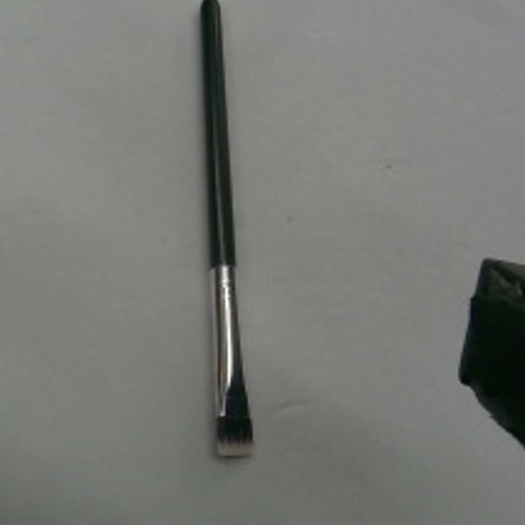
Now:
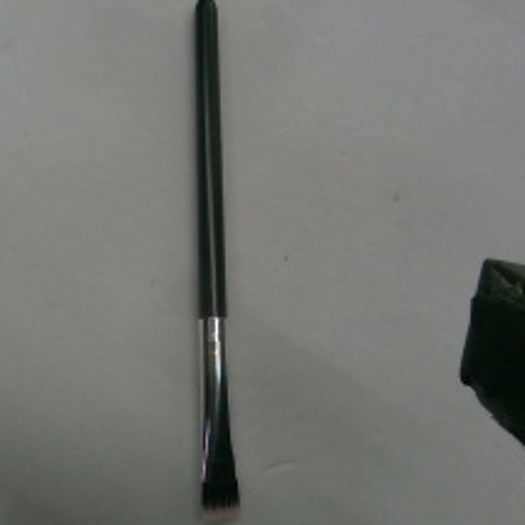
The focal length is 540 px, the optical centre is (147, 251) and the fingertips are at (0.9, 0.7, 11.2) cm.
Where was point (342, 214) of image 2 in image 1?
[342, 180]
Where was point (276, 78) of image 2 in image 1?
[276, 65]
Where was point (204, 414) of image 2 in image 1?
[217, 356]
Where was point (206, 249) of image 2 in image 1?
[214, 208]
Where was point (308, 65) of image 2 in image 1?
[305, 55]
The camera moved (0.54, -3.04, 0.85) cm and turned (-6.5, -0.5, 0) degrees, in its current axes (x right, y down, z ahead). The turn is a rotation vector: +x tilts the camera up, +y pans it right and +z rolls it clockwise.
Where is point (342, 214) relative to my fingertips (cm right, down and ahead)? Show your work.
Same point in image 1: (342, 180)
Lens distortion: small
With the camera's turn undone = (342, 180) rotated by (6.5, 0.5, 0) degrees = (352, 116)
Shift in y = 116 - 214 = -98 px
Pixels from centre = 116 - 251 = -135 px
Depth = (focal length × move down - pixels from centre × move ahead) / shift = (540 × (-3.04) - (-135) × 0.85) / (-98) = (-1641.6 - (-114.75)) / (-98) = -1526.85 / (-98) = 15.6 cm
Right of the camera = (x - centre x) × depth / focal length = (342 - 147) × 15.6 / 540 = 5.6 cm
Down from the camera = (y - centre y) × depth / focal length = (214 - 251) × 15.6 / 540 = -1.1 cm
From the fingertips = (right, down, depth) - fingertips = (5.6, -1.1, 15.6) - (0.9, 0.7, 11.2) = (4.7, -1.8, 4.4) cm
Would the fingertips close on that exact spot? no
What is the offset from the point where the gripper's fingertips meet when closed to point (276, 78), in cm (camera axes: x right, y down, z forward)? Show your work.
Same point in image 1: (276, 65)
Lens distortion: small
With the camera's turn undone = (276, 65) rotated by (6.5, 0.5, 0) degrees = (287, -7)
Shift in y = -7 - 78 = -85 px
Pixels from centre = -7 - 251 = -258 px
Depth = (focal length × move down - pixels from centre × move ahead) / shift = (540 × (-3.04) - (-258) × 0.85) / (-85) = (-1641.6 - (-219.3)) / (-85) = -1422.3 / (-85) = 16.7 cm
Right of the camera = (x - centre x) × depth / focal length = (276 - 147) × 16.7 / 540 = 4.0 cm
Down from the camera = (y - centre y) × depth / focal length = (78 - 251) × 16.7 / 540 = -5.4 cm
From the fingertips = (right, down, depth) - fingertips = (4.0, -5.4, 16.7) - (0.9, 0.7, 11.2) = (3.1, -6.1, 5.5) cm
Would the fingertips close on that exact spot? no
